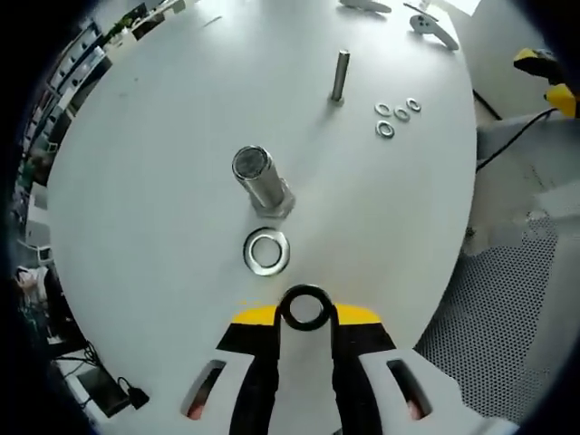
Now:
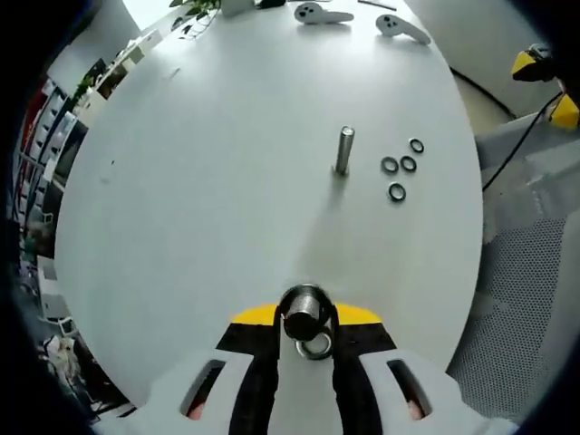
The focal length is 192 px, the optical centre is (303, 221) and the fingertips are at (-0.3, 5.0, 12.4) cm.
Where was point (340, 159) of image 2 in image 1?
[336, 81]
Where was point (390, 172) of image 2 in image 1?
[382, 115]
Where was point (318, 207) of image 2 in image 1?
[307, 121]
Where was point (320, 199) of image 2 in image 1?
[310, 116]
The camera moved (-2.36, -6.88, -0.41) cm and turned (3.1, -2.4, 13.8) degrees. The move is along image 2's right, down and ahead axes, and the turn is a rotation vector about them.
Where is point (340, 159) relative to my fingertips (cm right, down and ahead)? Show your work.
In image 1: (336, 81)
Lens distortion: too large to triangulate
Estimated depth ≈ 14.7 cm
Right of the camera ≈ 3.0 cm
Down from the camera ≈ -5.0 cm
Offset = (right, down, depth) − fingertips = (3.0, -5.0, 14.7) − (-0.3, 5.0, 12.4) = (3.3, -10.0, 2.3) cm
If I closed now, would that point be between the fingertips? no
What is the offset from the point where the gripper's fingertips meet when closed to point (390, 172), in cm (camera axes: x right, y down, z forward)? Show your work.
In image 1: (382, 115)
Lens distortion: too large to triangulate
Estimated depth ≈ 17.0 cm
Right of the camera ≈ 8.5 cm
Down from the camera ≈ -4.7 cm
Offset = (right, down, depth) − fingertips = (8.5, -4.7, 17.0) − (-0.3, 5.0, 12.4) = (8.8, -9.7, 4.6) cm
If I closed now, would that point be between the fingertips? no
